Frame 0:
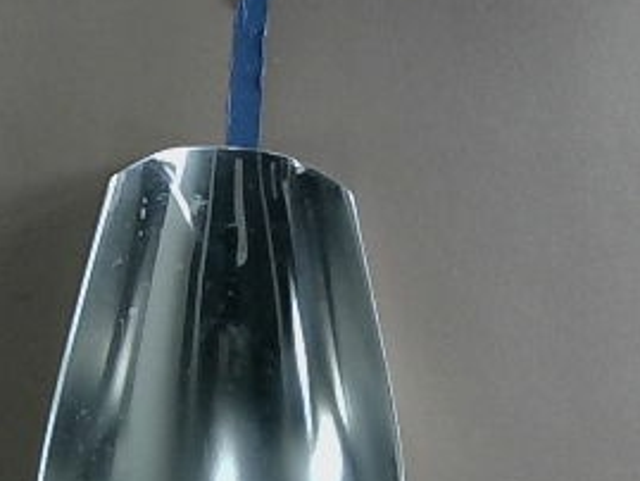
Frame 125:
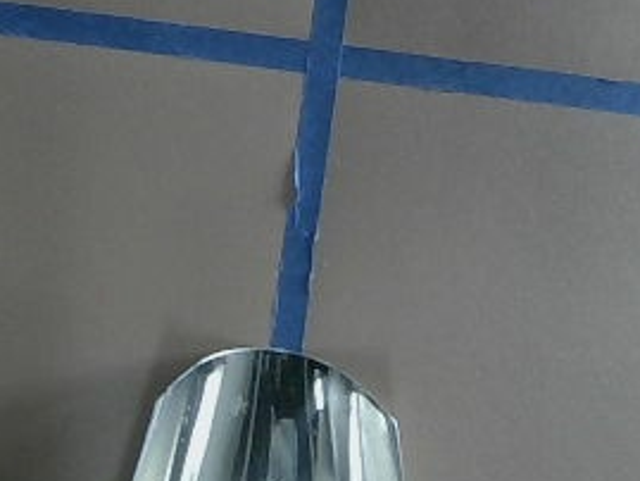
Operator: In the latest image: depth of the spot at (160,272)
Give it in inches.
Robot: about 13.1 inches
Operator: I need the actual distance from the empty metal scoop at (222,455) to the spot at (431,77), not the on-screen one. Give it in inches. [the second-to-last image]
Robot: about 5.1 inches
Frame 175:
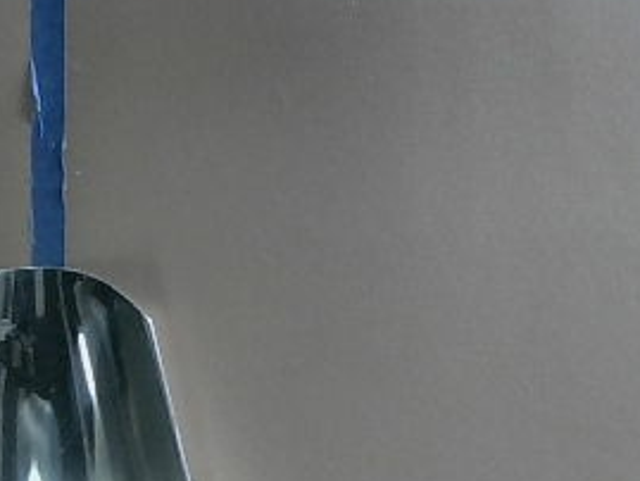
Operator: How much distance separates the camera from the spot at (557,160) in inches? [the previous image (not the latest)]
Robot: about 13.5 inches
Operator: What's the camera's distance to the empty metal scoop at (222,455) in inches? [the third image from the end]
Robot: about 12.1 inches
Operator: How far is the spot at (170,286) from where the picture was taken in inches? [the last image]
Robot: about 12.8 inches
